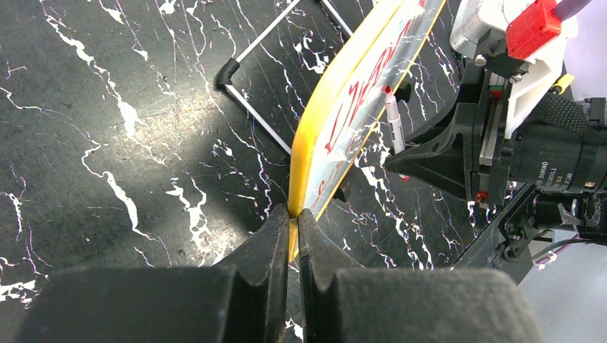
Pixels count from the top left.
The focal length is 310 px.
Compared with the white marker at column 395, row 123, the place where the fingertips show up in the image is lower.
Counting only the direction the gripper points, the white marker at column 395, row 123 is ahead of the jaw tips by 12 cm.
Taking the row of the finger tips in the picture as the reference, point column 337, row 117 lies above it.
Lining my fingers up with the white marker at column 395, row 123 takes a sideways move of 8 cm to the right.
